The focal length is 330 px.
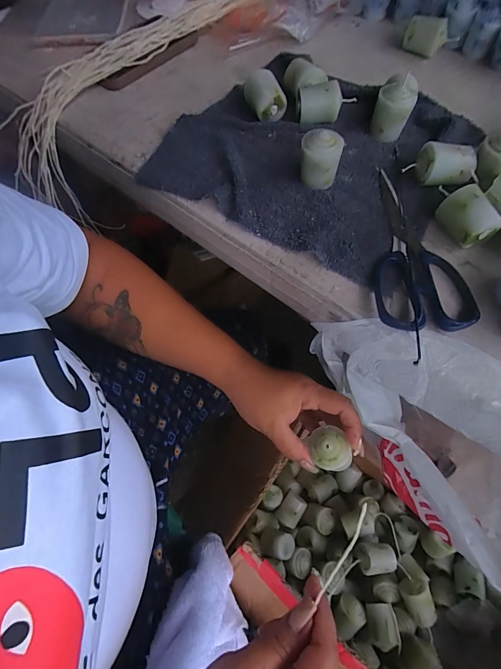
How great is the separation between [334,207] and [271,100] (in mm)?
149

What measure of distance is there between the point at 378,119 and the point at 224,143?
0.165 meters

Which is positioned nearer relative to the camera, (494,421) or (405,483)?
(494,421)

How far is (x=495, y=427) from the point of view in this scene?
0.248 metres

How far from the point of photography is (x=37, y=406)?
170 millimetres

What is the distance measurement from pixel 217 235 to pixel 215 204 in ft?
0.095

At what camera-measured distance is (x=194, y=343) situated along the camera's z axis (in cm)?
32.9

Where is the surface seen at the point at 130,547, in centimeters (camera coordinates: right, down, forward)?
(-9.9, 17.5, 27.5)

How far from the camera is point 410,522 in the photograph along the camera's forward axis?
512 mm

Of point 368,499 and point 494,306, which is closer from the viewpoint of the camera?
point 494,306

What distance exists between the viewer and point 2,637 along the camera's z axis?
142 millimetres

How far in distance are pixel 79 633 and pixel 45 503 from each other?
6.6cm

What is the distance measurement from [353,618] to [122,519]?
378mm

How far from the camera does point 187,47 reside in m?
0.470

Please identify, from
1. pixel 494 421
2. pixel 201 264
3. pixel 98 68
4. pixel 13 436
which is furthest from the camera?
pixel 201 264

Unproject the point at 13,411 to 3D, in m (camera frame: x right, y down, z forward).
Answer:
(-0.113, 0.037, 0.159)

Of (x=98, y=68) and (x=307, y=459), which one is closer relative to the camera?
(x=307, y=459)

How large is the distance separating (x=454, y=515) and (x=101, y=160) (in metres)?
0.534

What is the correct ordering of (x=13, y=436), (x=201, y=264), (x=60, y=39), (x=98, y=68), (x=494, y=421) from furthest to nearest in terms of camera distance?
(x=201, y=264) > (x=60, y=39) > (x=98, y=68) > (x=494, y=421) > (x=13, y=436)

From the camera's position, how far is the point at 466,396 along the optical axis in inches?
9.78

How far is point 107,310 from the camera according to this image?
0.314m

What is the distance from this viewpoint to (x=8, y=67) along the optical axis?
439mm

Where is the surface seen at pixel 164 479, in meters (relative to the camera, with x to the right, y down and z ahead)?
(-0.095, 0.160, 0.369)
